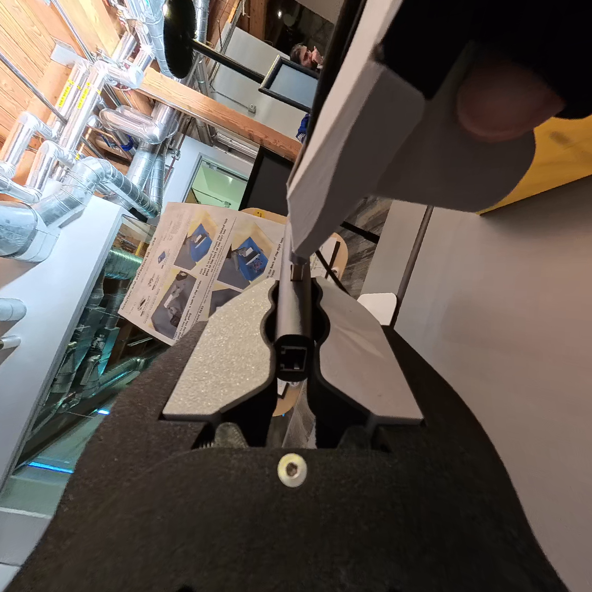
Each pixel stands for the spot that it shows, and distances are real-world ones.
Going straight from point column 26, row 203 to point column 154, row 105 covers 2.05 m.
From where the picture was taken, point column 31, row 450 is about 3.21 m away.
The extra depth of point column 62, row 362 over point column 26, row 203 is 0.84 m.
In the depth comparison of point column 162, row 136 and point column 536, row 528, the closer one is point column 536, row 528.
